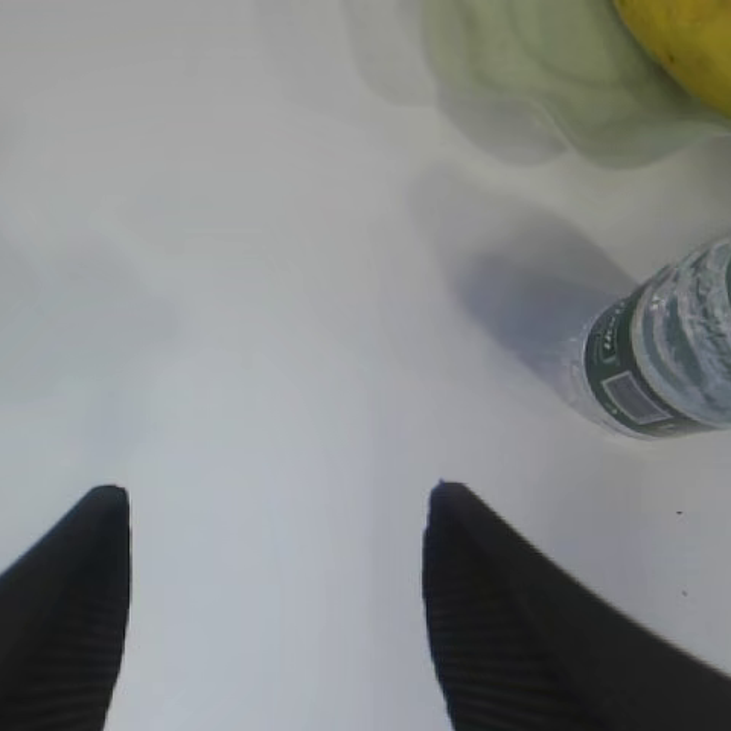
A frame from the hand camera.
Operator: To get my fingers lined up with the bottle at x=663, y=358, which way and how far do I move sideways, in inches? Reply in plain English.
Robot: Relative to the jaws, the side-to-side position of the bottle at x=663, y=358 is 4.9 inches to the right.
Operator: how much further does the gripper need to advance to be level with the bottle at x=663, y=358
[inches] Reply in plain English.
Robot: The approach depth from the fingertips to the bottle at x=663, y=358 is about 4.8 inches.
